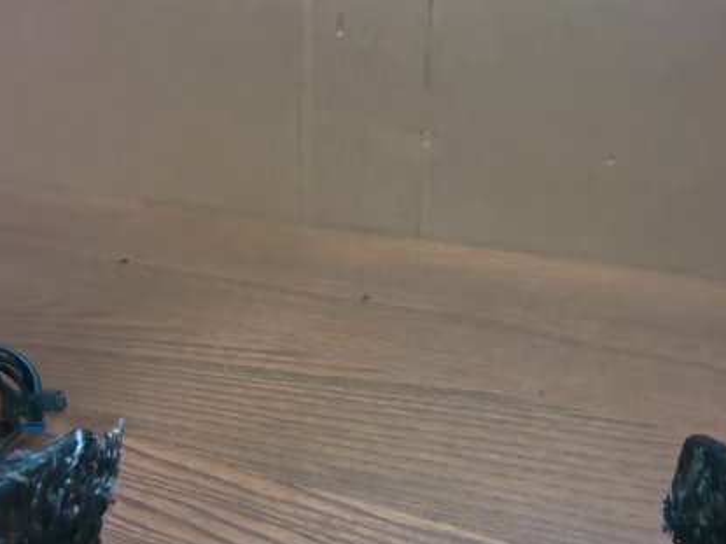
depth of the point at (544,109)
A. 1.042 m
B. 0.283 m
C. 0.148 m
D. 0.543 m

D

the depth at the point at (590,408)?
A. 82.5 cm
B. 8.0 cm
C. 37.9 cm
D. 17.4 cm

C

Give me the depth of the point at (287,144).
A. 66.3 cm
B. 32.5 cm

A

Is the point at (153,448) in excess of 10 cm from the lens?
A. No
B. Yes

B

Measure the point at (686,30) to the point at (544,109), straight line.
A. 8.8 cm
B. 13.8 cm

B

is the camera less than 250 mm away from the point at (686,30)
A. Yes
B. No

B

